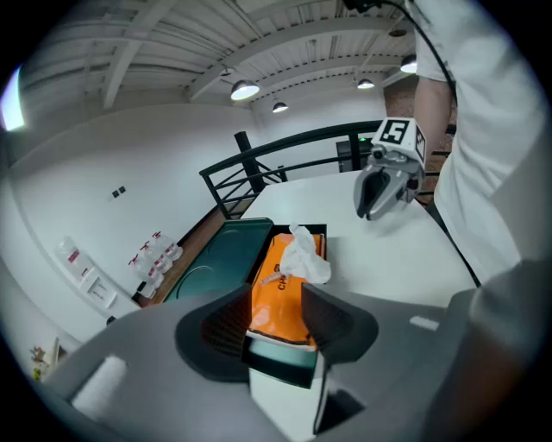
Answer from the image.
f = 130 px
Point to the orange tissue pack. [280, 289]
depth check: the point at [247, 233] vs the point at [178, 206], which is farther The point at [178, 206]
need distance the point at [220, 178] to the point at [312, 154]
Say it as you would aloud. Two hundred seventy-two centimetres
